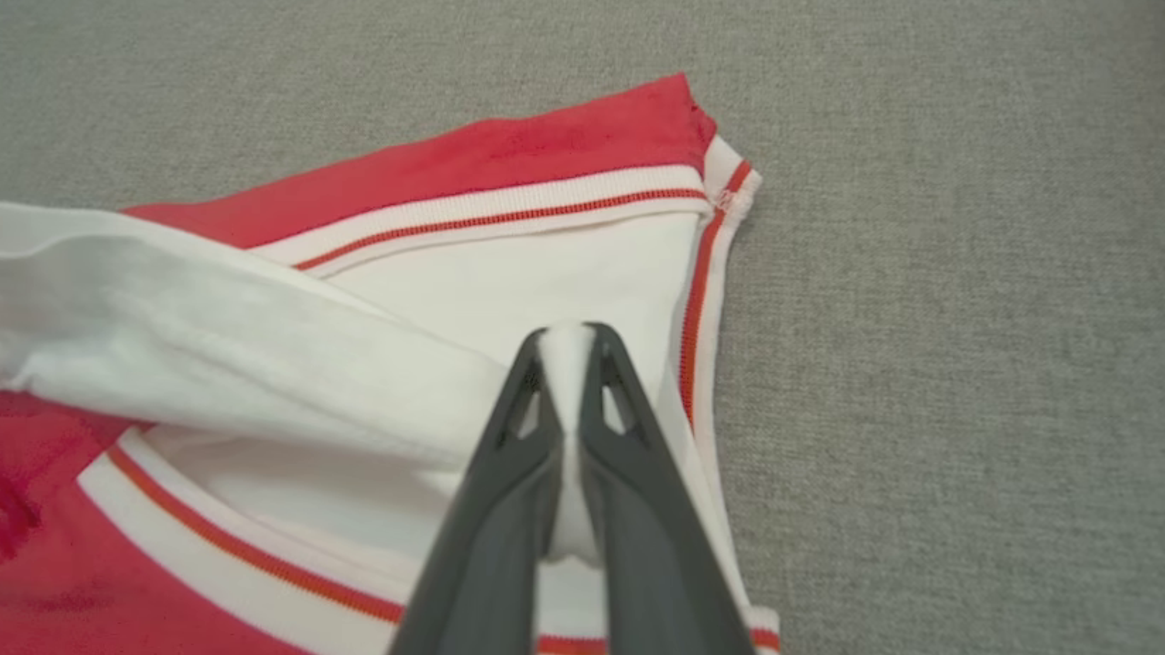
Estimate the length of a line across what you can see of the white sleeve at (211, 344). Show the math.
Actual size ≈ 3.8 cm
Opposite edges: (193, 429), (232, 247)
Apparent size = √((232 - 193)² + (429 - 247)²) = 186 px
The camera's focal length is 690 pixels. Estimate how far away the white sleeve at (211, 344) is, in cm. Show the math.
Depth = focal length · actual size / apparent size = 690 · 3.8 / 186 = 14.1 cm
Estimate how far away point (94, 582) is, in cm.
14.3
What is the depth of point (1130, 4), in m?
0.21
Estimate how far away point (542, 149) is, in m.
0.19
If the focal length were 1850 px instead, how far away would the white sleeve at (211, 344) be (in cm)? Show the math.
Depth = focal length · actual size / apparent size = 1850 · 3.8 / 186 = 37.8 cm
